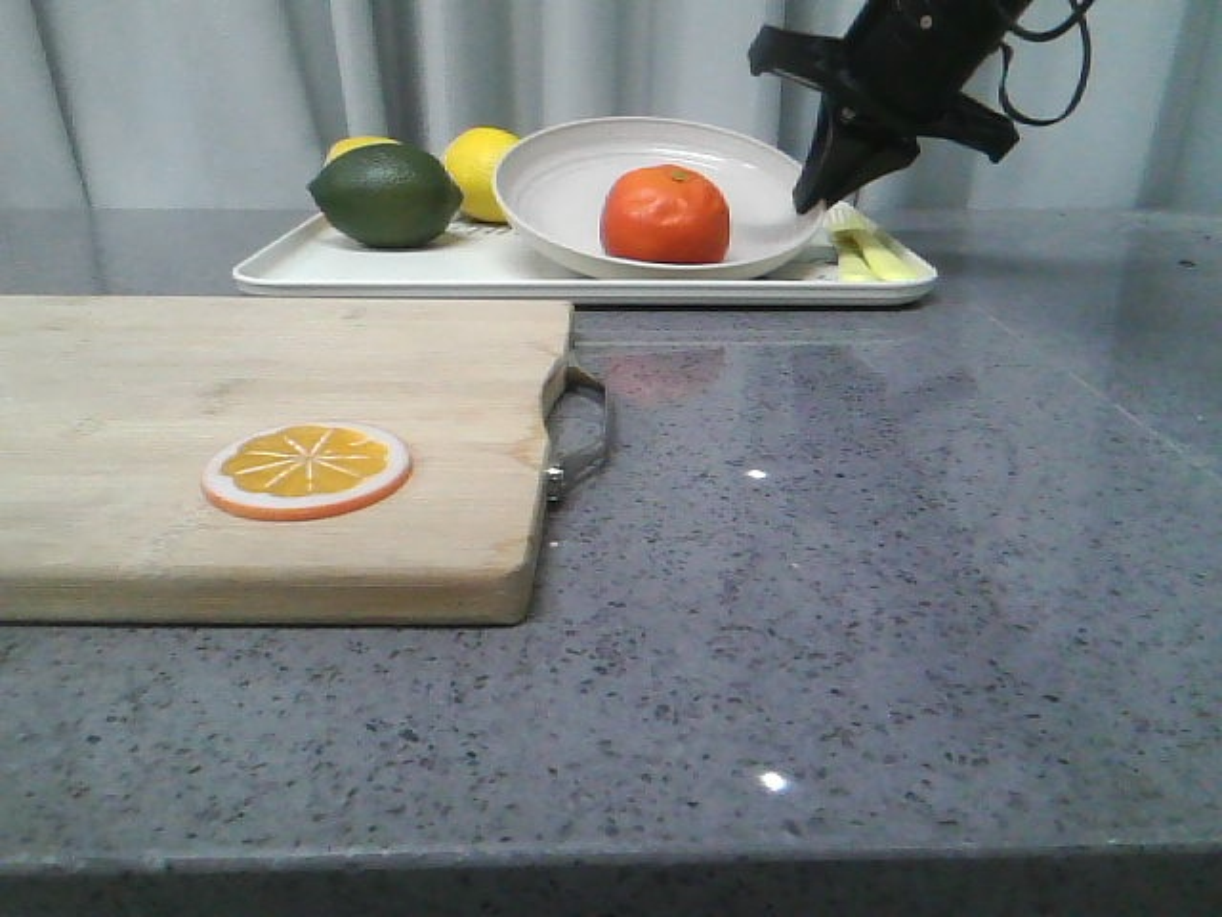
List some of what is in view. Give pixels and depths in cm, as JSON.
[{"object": "orange mandarin", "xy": [650, 213], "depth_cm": 47.8}, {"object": "beige round plate", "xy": [554, 186], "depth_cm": 59.3}, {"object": "green lime", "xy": [369, 195], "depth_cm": 57.3}, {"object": "grey curtain", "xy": [1142, 134], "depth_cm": 74.8}]
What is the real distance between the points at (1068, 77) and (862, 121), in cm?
36.6
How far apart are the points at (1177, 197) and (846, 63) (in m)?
0.51
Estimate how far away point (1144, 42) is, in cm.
72.5
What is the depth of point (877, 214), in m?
0.76
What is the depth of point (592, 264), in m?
0.49
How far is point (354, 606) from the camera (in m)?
0.23
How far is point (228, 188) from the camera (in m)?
0.75
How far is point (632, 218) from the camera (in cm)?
48.2
